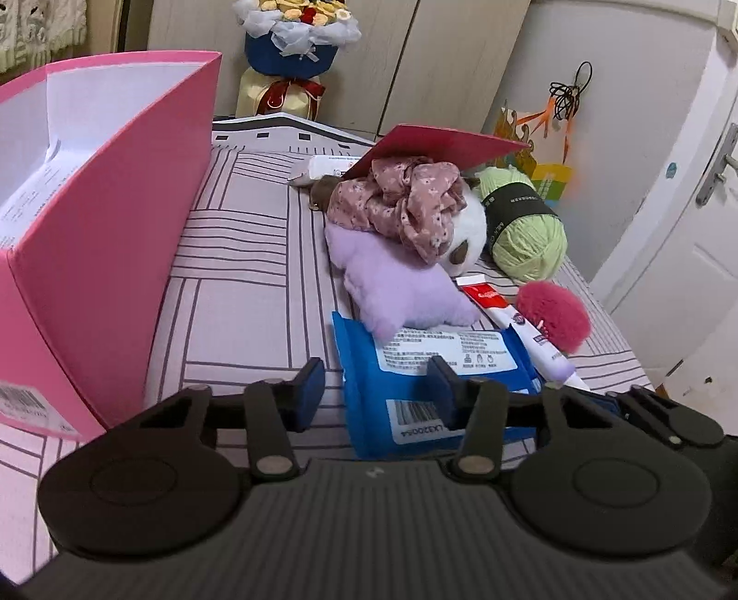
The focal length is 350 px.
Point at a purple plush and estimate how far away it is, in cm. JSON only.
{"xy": [395, 290], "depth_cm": 17.6}
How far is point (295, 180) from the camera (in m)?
0.299
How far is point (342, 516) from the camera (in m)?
0.045
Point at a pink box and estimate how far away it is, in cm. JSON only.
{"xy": [106, 144], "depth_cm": 7.5}
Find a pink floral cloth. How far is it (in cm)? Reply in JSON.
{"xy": [408, 199], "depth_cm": 16.9}
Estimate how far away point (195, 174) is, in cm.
23.4
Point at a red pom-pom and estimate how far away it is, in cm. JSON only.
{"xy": [549, 303], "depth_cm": 23.1}
